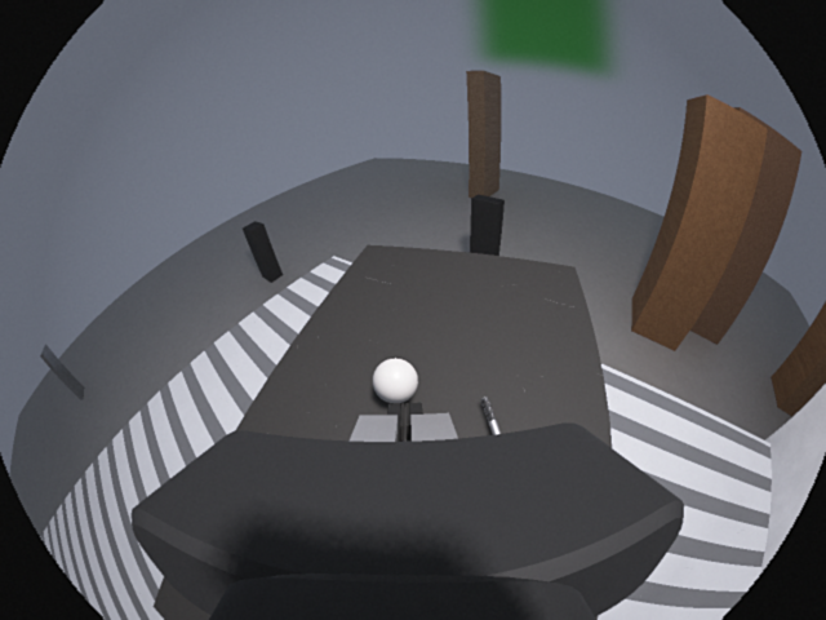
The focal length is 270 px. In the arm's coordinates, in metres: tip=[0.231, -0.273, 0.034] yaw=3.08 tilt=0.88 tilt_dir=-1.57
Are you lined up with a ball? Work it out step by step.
Ball: at (395, 381)
Spot straight below the gripper: (416, 459)
Error right in the picture ~ -0.014 m
Error up in the picture ~ 0.060 m
Picture right, in the arm's axes = (cos(yaw), sin(yaw)) = (cos(3.08), sin(3.08)) = (-0.998, 0.062)
Picture up, in the arm's axes = (-sin(yaw), cos(yaw)) = (-0.062, -0.998)
Move = error right * picture right + error up * picture up = -0.014 * (-0.998, 0.062) + 0.060 * (-0.062, -0.998) = (0.010, -0.061) m
Target = tip + move = (0.231, -0.273) + (0.010, -0.061) = (0.241, -0.334) m
Length of the move = sqrt(0.010**2 + (-0.061)**2) = 0.062 m
Lined up (within 0.02 m)? 0.062 >= 0.02, so no
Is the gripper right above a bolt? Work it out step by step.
Bolt: at (491, 416)
Spot straight below the gripper: (416, 459)
Error right in the picture ~ 0.069 m
Error up in the picture ~ 0.031 m
Picture right, in the arm's axes = (cos(yaw), sin(yaw)) = (cos(3.08), sin(3.08)) = (-0.998, 0.062)
Picture up, in the arm's axes = (-sin(yaw), cos(yaw)) = (-0.062, -0.998)
Move = error right * picture right + error up * picture up = 0.069 * (-0.998, 0.062) + 0.031 * (-0.062, -0.998) = (-0.071, -0.027) m
Target = tip + move = (0.231, -0.273) + (-0.071, -0.027) = (0.160, -0.300) m
Length of the move = sqrt((-0.071)**2 + (-0.027)**2) = 0.076 m
Lined up (within 0.02 m)? 0.076 >= 0.02, so no
